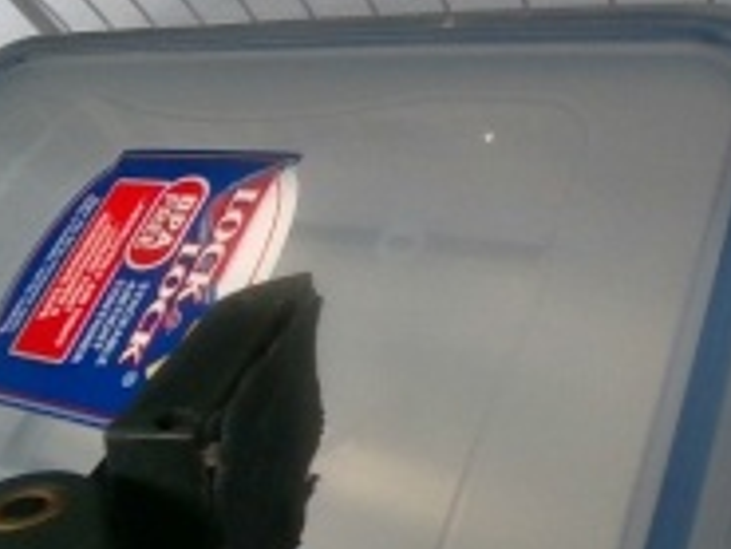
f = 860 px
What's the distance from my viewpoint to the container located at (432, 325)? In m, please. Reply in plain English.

Its depth is about 0.118 meters.

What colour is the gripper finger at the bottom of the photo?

The gripper finger is black.

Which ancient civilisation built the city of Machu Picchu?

The Inca civilisation built Machu Picchu.

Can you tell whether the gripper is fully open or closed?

No, only one dark finger is clearly in view, so it can't be told for sure.

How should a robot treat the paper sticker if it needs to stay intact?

Avoid scraping or peeling it.

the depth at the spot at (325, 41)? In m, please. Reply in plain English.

Its depth is about 0.178 meters.

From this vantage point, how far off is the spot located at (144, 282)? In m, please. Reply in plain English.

Somewhere near 0.157 meters.

